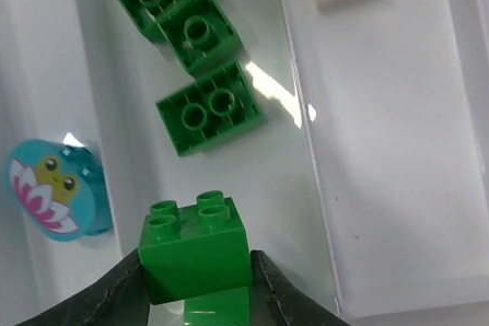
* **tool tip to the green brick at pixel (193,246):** 2 cm
